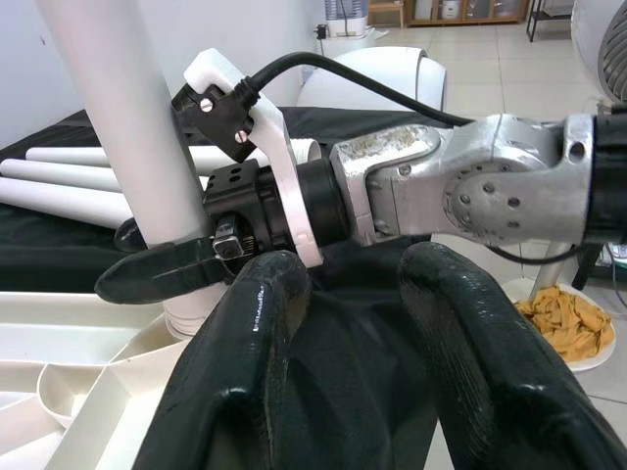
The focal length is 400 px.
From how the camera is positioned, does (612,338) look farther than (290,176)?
Yes

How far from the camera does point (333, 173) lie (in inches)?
7.75

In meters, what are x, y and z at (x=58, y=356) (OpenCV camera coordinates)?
(-0.161, 0.077, 0.246)

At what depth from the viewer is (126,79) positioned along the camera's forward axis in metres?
0.164

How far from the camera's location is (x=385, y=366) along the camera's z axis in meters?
0.246

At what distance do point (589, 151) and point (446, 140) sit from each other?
5.7 cm

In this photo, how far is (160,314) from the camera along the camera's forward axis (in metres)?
0.244

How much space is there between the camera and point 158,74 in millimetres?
174

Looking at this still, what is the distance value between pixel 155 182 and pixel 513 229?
0.166 meters

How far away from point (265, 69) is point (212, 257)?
88 mm

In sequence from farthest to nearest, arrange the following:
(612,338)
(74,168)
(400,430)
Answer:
(612,338), (74,168), (400,430)

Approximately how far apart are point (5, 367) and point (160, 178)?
0.511ft

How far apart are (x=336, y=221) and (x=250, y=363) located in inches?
5.58

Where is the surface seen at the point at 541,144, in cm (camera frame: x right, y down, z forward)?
(9.6, -3.8, 16.9)

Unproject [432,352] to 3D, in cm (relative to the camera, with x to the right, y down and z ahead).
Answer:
(2.4, 2.5, 8.2)

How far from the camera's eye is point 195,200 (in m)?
0.199

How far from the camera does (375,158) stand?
7.34 inches

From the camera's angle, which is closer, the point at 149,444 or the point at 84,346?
the point at 149,444

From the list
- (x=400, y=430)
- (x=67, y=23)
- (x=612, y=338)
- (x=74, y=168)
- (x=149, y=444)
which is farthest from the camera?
(x=612, y=338)

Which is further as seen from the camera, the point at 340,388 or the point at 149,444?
the point at 340,388

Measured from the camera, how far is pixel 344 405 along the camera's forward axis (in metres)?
0.226

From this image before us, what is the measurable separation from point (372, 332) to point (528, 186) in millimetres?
138

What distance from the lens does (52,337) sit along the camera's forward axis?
26.2 centimetres
